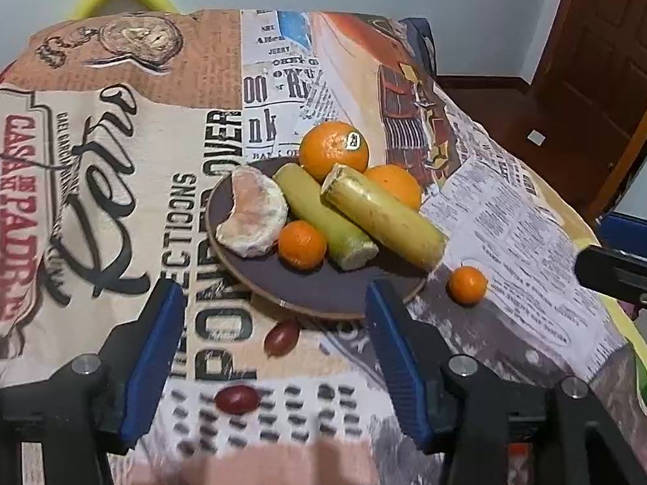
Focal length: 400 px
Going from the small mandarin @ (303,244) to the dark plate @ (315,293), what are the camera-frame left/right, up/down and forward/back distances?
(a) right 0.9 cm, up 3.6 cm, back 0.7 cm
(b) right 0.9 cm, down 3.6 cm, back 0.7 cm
b
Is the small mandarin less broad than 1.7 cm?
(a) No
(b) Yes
a
